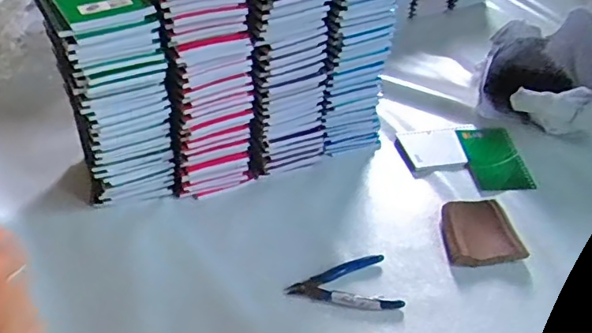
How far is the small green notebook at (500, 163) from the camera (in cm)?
76.6
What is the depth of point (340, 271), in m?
0.58
